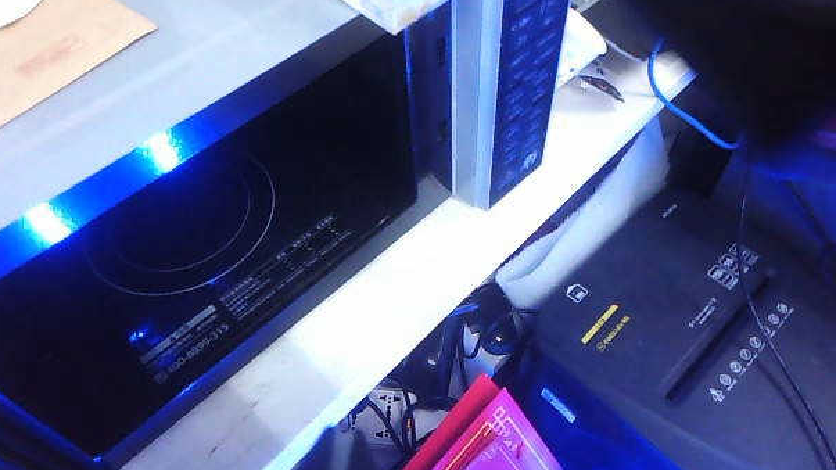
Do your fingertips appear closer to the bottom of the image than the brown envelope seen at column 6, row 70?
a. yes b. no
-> a
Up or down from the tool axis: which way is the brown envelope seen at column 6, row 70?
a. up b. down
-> b
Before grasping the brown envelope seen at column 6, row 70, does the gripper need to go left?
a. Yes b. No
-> a
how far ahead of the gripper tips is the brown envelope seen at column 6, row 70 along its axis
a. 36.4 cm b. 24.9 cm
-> b
